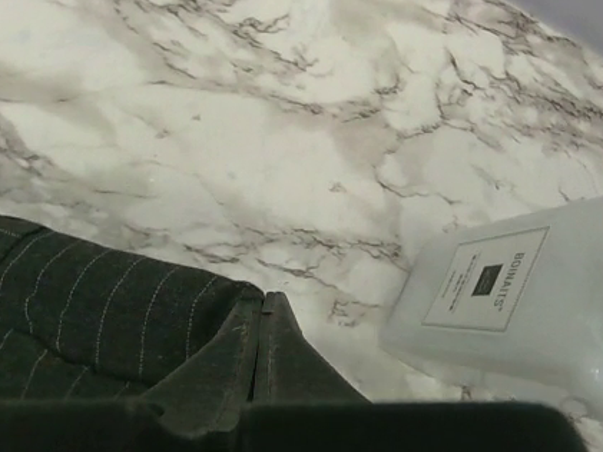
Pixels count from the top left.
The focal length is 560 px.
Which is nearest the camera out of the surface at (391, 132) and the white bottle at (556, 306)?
white bottle at (556, 306)
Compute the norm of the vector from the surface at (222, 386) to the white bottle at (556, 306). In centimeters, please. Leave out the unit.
14.6
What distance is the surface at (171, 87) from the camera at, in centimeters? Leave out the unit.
31.3
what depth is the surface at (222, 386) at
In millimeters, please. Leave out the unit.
86
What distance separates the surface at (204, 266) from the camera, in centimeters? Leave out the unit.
30.5
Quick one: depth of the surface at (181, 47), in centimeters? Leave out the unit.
31.8
